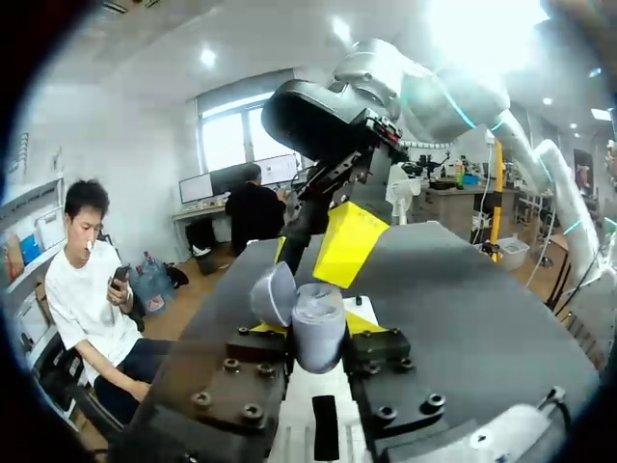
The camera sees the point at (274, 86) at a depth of 2.3 meters.
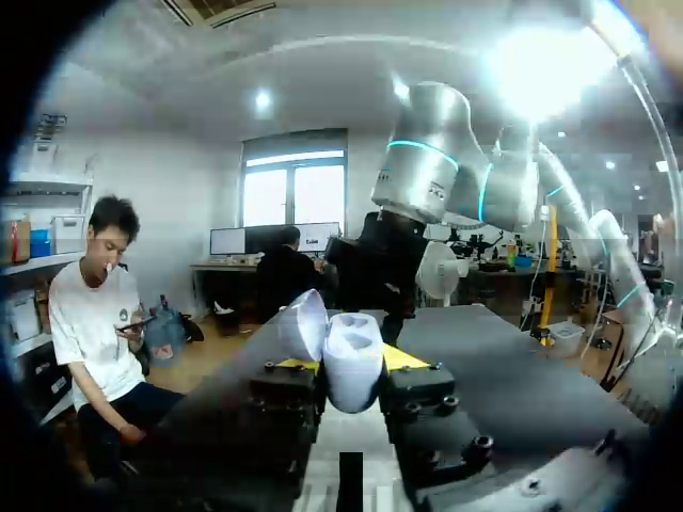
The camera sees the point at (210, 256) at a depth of 2.6 meters.
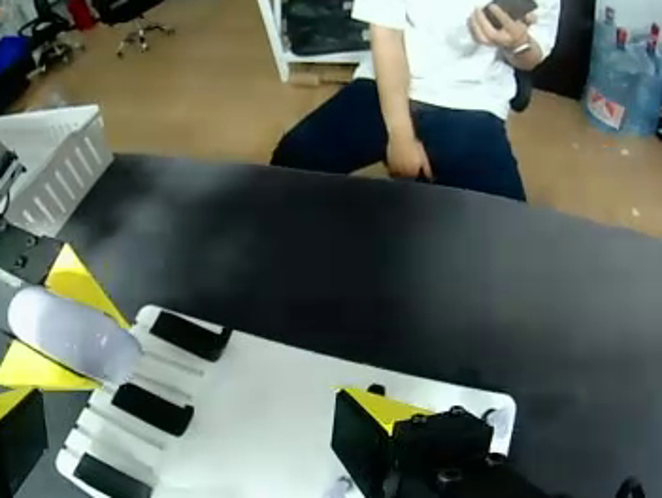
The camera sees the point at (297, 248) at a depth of 0.3 meters.
